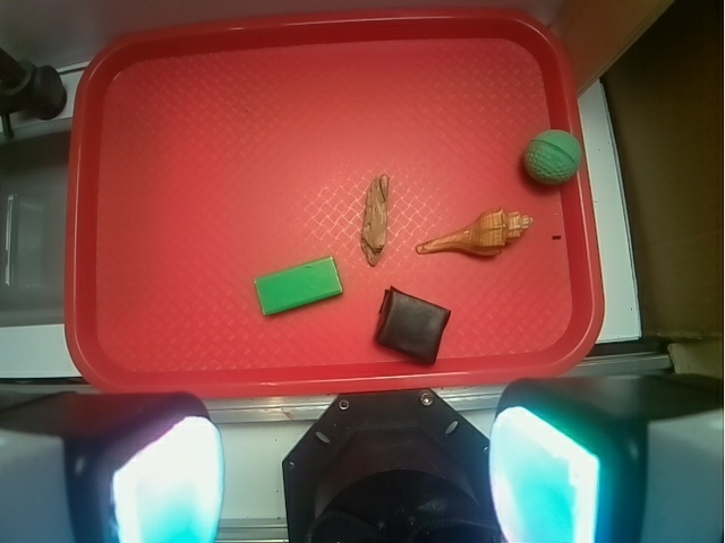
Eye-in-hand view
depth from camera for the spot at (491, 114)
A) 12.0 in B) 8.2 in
A
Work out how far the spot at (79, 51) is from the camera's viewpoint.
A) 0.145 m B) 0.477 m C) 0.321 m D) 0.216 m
C
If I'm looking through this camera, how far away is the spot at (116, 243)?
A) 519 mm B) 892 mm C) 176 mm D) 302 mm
D
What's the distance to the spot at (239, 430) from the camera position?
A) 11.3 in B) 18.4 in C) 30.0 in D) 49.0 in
A
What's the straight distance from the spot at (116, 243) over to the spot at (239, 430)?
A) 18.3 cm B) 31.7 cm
A
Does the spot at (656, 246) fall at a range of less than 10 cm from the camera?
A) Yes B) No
B
